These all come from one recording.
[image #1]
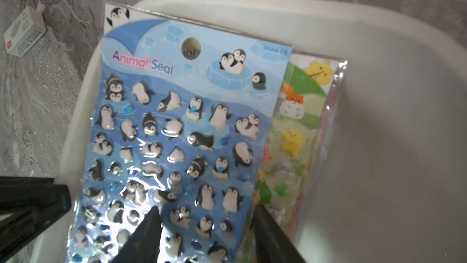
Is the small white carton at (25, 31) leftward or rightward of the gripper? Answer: Left.
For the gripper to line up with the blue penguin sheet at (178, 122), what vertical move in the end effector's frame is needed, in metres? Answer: 0.044 m up.
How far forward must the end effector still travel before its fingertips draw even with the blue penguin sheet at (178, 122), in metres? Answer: 0.016 m.
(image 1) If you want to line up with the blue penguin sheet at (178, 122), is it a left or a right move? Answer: Left.
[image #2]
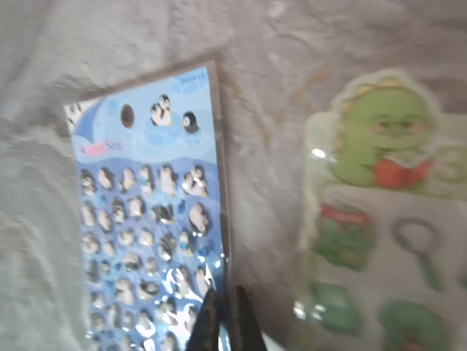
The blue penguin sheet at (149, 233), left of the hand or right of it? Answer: Left.
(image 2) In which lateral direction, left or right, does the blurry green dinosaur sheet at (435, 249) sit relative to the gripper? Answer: Right.
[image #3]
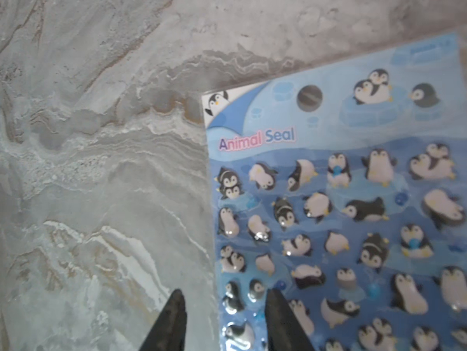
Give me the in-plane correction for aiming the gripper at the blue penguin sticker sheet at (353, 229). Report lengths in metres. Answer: 0.045 m to the right and 0.022 m up.
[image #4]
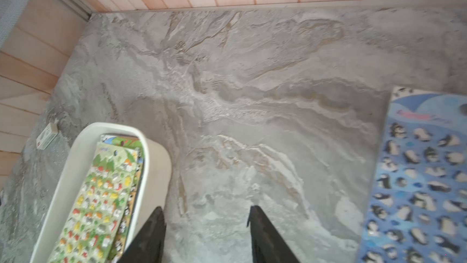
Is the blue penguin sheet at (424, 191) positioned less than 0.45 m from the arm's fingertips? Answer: Yes.
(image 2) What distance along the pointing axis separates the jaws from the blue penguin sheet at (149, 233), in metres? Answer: 0.027 m.
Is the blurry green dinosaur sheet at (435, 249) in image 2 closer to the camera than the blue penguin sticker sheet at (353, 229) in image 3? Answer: Yes.
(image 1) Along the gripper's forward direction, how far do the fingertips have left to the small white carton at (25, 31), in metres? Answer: 0.182 m.
